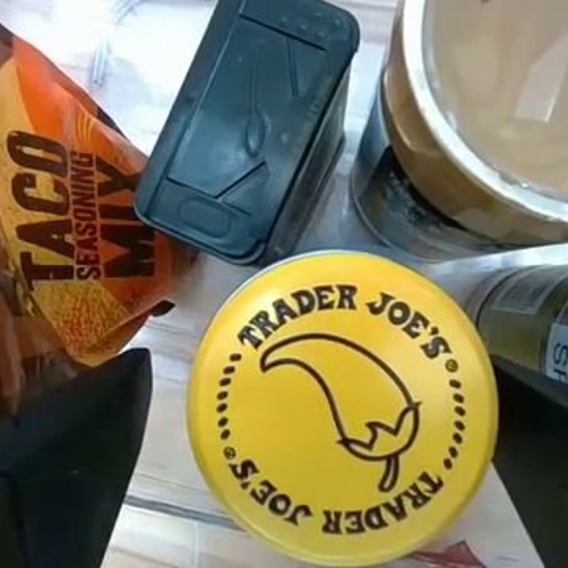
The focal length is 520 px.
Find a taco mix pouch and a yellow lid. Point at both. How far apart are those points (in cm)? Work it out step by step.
Taco mix pouch: at (37, 270), depth ≈ 11.1 cm
Yellow lid: at (346, 399), depth ≈ 7.6 cm
Offset across the image ≈ 6.5 cm
Depth offset = 11.1 - 7.6 = 3.5 cm
Distance = √(offset across the image² + depth offset²) = √(6.5² + 3.5²) = 7.4 cm
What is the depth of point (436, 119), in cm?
7.4
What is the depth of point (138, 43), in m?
0.20
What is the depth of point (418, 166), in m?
0.09
